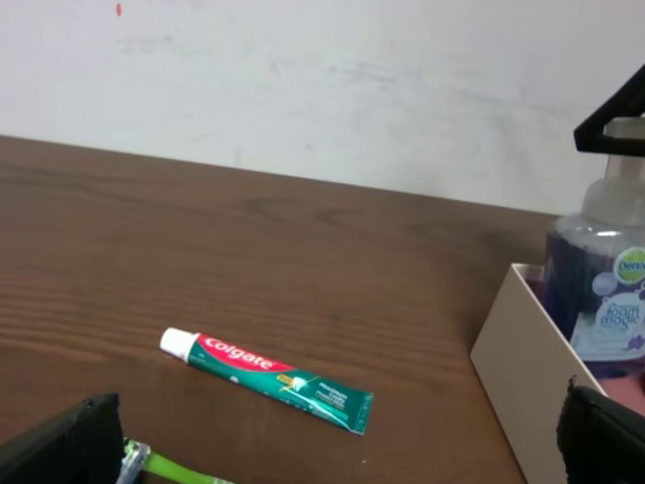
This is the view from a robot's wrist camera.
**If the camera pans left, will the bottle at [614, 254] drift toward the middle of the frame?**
no

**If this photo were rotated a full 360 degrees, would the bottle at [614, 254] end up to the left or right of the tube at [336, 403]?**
right

